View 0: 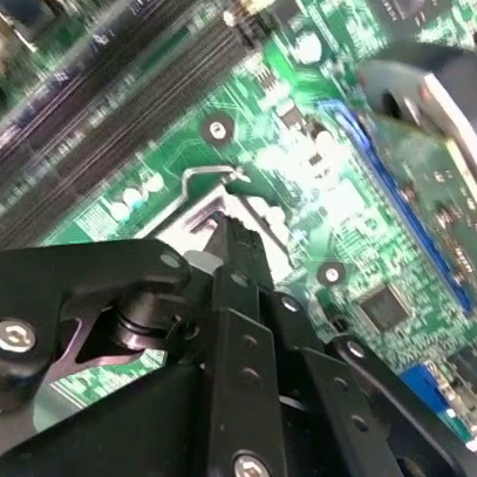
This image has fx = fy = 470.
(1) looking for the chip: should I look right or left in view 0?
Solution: right
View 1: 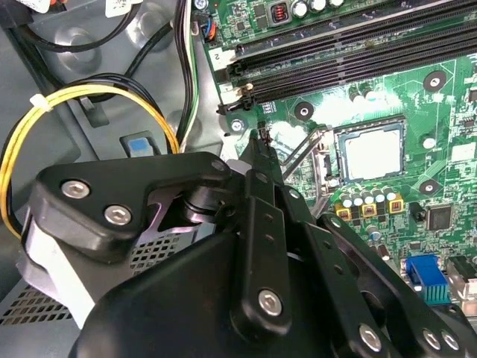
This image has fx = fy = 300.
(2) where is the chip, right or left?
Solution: right
